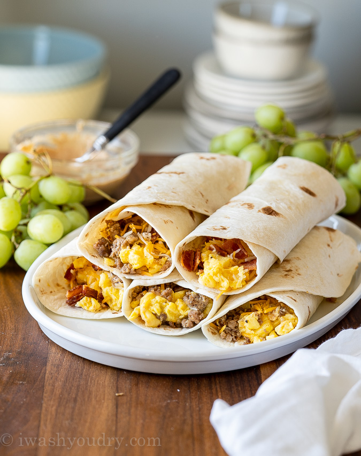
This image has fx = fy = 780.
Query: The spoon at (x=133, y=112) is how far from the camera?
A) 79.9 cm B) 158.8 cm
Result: A)
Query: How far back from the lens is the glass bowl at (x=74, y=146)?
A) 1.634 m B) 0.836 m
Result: B)
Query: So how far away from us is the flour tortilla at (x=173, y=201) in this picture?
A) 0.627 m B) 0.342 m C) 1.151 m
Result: A)
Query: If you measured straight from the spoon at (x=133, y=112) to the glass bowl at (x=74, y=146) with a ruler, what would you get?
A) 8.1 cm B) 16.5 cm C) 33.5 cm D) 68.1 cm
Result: A)
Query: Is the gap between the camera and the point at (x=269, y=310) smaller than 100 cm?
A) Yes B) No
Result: A)
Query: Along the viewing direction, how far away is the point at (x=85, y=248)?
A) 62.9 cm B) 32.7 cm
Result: A)
